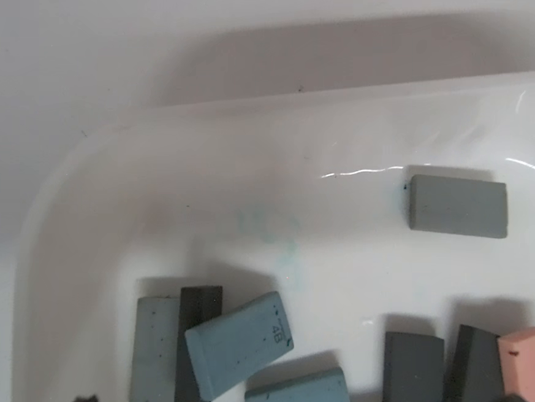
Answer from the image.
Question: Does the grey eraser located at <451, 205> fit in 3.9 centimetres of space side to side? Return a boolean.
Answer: True

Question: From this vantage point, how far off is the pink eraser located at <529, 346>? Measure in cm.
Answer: 17.6 centimetres

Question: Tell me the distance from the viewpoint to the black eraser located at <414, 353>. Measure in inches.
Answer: 7.2 inches

